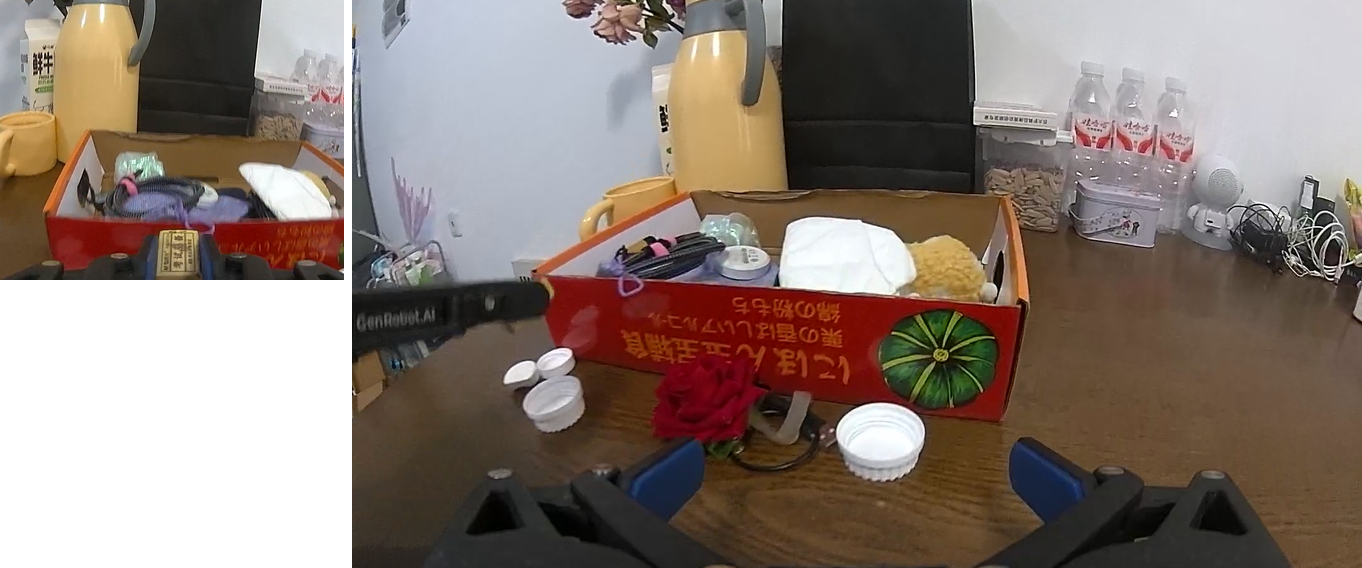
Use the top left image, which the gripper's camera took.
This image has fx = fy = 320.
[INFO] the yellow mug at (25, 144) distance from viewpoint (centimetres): 43
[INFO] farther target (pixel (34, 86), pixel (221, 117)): pixel (221, 117)
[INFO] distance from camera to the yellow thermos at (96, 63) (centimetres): 44
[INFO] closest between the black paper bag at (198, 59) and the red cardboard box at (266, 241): red cardboard box
